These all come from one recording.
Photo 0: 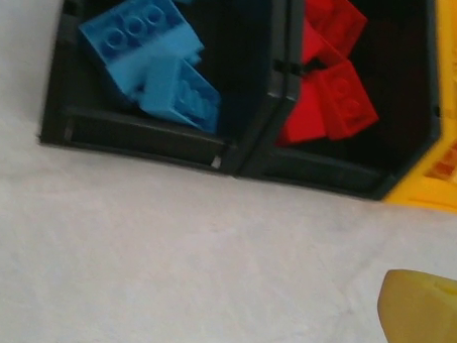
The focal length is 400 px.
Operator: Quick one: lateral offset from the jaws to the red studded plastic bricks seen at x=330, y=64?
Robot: The left-right offset of the red studded plastic bricks seen at x=330, y=64 with respect to the end effector is 119mm right.
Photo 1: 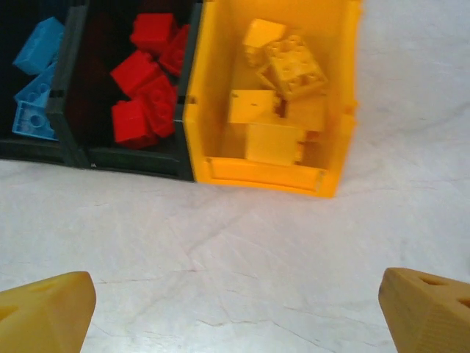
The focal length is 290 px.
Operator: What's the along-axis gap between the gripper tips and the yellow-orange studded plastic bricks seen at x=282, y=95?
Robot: Depth-wise, along the approach, the yellow-orange studded plastic bricks seen at x=282, y=95 lie in front of the fingers by 190mm.
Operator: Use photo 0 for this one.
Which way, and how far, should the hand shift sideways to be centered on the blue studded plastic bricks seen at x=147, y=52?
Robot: Taken left-right from the claw, the blue studded plastic bricks seen at x=147, y=52 are located 18mm left.
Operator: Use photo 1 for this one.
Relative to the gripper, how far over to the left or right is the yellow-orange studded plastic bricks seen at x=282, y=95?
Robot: The sideways correction needed to align the end effector with the yellow-orange studded plastic bricks seen at x=282, y=95 is 43mm right.
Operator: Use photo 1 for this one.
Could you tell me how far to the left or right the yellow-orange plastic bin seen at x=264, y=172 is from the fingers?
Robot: The TCP must translate sideways to align with the yellow-orange plastic bin seen at x=264, y=172, by 25mm right.
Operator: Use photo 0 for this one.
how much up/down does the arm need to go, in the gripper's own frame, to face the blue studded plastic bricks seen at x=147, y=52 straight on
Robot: In the wrist camera image, the vertical offset of the blue studded plastic bricks seen at x=147, y=52 from the gripper's pointing line is 16mm up.
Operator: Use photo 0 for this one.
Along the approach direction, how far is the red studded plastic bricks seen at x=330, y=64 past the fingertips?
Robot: Depth-wise, along the approach, the red studded plastic bricks seen at x=330, y=64 lie in front of the fingers by 236mm.
